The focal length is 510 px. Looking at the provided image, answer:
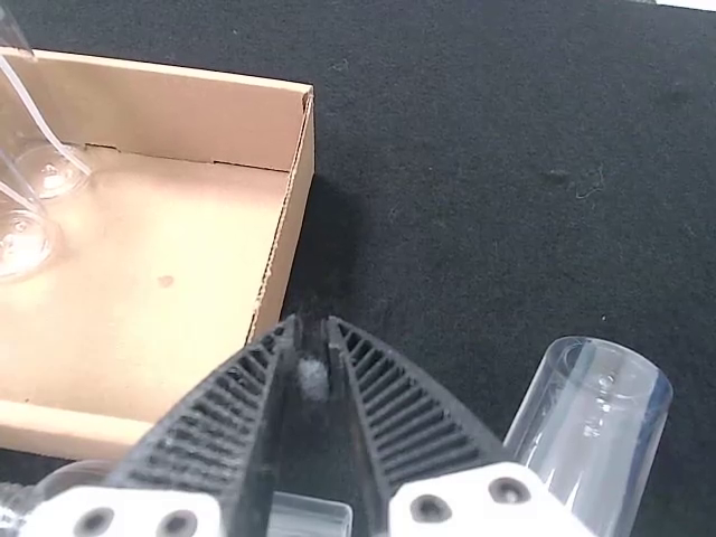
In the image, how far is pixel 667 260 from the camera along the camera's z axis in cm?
23.6

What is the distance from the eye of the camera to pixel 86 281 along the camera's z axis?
22.1 cm

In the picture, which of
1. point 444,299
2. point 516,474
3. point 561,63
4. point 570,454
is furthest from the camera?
point 561,63

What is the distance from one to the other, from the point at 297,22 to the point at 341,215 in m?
0.16

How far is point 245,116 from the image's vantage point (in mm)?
226

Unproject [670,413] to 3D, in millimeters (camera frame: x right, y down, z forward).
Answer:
(125, 59, 198)

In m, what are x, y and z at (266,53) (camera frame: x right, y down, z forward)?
(-0.052, -0.128, 0.310)

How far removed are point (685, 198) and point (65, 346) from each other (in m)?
0.29

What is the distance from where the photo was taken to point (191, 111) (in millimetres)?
229

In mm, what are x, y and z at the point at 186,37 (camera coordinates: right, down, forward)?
(-103, -141, 316)

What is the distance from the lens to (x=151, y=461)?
3.47 inches

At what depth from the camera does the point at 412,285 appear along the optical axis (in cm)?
22.5

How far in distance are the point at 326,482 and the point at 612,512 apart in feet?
0.30

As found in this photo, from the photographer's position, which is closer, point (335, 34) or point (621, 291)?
point (621, 291)

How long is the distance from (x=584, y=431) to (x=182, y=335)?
0.503ft

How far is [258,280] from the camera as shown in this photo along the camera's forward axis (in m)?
0.22

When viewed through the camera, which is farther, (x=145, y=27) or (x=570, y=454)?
(x=145, y=27)

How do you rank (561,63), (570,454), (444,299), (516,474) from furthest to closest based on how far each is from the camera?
1. (561,63)
2. (444,299)
3. (570,454)
4. (516,474)

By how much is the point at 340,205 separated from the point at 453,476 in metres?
0.18

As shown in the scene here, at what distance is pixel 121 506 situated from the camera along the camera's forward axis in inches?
2.95

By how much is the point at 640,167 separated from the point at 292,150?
0.596ft

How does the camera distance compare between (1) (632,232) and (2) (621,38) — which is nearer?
(1) (632,232)

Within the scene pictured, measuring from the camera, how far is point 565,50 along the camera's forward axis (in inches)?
12.49
